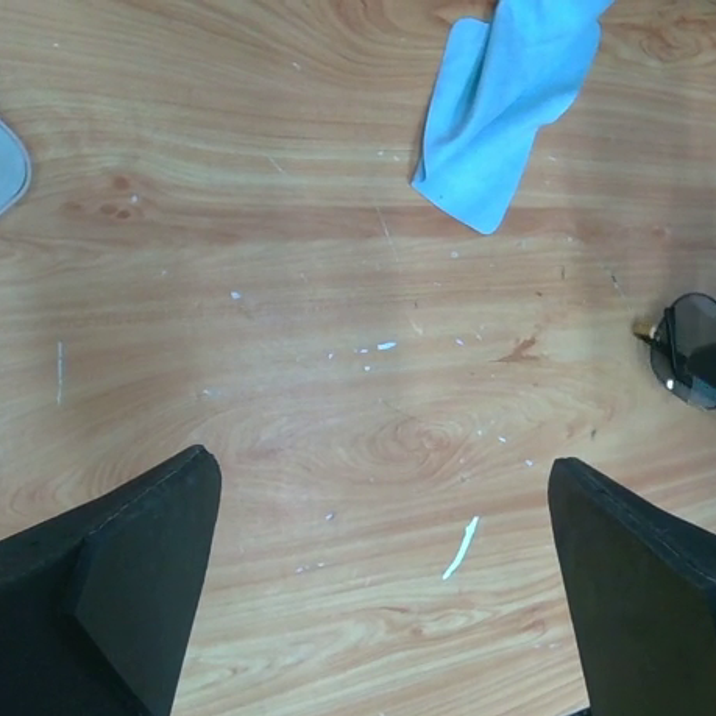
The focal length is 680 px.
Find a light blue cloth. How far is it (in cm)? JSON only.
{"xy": [515, 63], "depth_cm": 30.8}
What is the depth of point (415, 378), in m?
0.308
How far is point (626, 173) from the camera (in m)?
0.354
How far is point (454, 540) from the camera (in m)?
0.325
